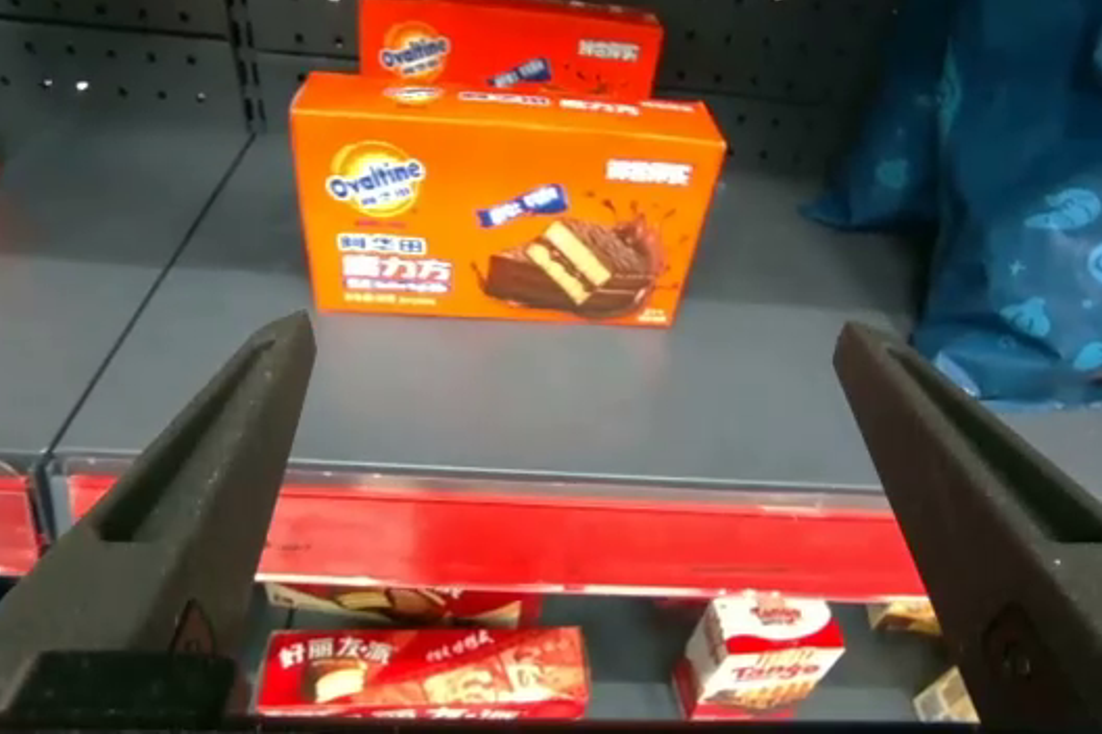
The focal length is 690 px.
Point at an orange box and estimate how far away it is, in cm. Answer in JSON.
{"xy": [504, 205], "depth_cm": 29.3}
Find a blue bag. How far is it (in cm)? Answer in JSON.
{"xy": [1061, 326], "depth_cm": 29.4}
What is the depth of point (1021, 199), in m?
0.30
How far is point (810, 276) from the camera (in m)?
0.41
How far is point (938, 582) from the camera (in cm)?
9.6
